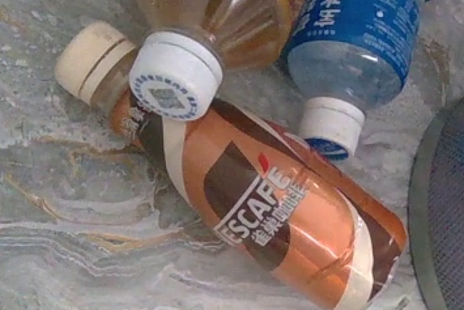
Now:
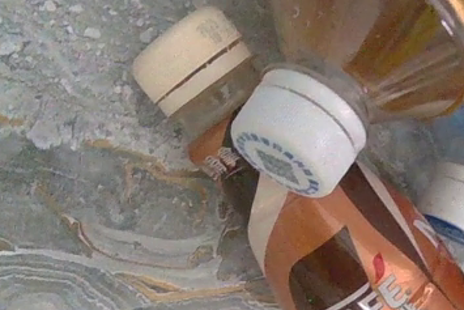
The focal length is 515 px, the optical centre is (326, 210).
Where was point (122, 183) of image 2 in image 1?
[68, 165]
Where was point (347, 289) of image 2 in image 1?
[245, 183]
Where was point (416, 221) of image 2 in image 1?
[286, 133]
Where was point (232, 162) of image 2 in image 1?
[140, 118]
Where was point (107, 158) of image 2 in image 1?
[53, 149]
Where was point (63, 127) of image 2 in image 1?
[14, 131]
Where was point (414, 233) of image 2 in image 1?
[285, 139]
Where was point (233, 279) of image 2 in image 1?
[172, 226]
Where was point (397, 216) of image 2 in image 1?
[270, 130]
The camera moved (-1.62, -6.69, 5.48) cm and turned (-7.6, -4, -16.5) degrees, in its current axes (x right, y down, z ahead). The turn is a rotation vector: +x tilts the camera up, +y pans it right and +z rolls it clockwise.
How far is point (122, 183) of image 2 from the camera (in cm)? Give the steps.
In image 1: (68, 165)
Lens distortion: small
Without the rotation = (68, 165) rotated by (7.6, 4, 16.5) degrees = (137, 31)
Parallax in y = 31 - 183 = -152 px
Pixels from centre = 31 - 210 = -179 px
Depth = (focal length * move down - pixels from centre * move ahead) / parallax = (515 * (-6.69) - (-179) * 5.48) / (-152) = (-3445.35 - (-980.92)) / (-152) = -2464.43 / (-152) = 16.2 cm
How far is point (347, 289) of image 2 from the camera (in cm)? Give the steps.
In image 1: (245, 183)
Lens distortion: small
Without the rotation = (245, 183) rotated by (7.6, 4, 16.5) degrees = (301, 98)
Parallax in y = 98 - 289 = -191 px
Pixels from centre = 98 - 210 = -112 px
Depth = (focal length * move down - pixels from centre * move ahead) / parallax = (515 * (-6.69) - (-112) * 5.48) / (-191) = (-3445.35 - (-613.76)) / (-191) = -2831.59 / (-191) = 14.8 cm
